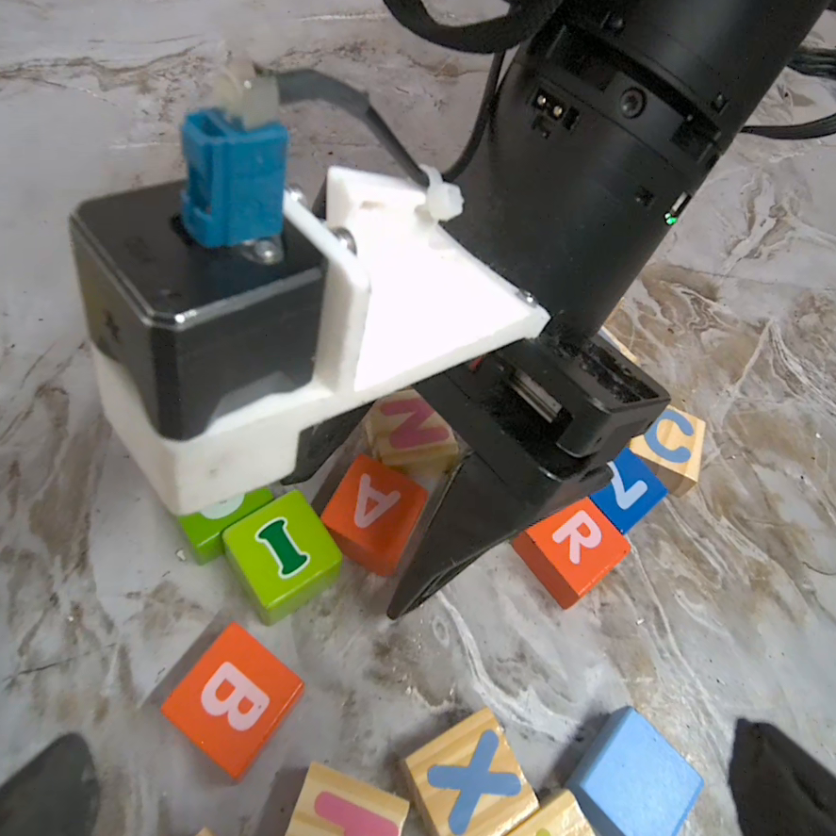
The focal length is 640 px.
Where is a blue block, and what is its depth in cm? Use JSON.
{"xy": [637, 784], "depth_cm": 19.1}
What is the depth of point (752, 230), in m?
0.372
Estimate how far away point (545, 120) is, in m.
0.146
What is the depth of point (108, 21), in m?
0.367
